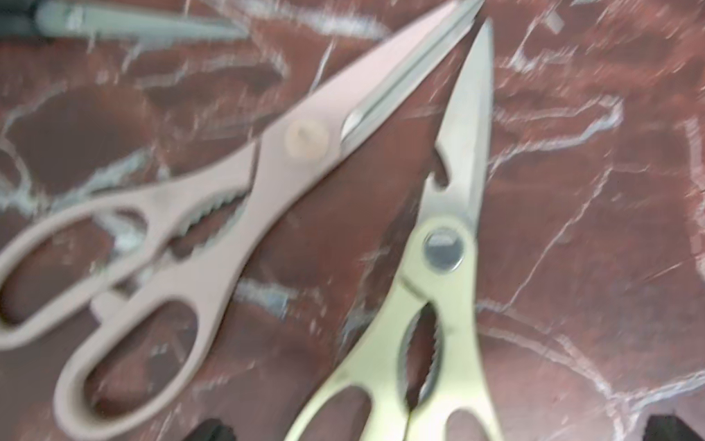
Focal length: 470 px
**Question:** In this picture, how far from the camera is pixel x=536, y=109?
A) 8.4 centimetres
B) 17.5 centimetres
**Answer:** B) 17.5 centimetres

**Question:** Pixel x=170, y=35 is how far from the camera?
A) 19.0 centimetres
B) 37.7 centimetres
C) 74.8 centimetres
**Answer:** A) 19.0 centimetres

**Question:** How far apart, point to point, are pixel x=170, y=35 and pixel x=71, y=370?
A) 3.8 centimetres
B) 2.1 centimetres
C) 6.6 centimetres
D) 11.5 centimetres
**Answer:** D) 11.5 centimetres

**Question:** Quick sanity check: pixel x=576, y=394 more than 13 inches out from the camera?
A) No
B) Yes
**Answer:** A) No

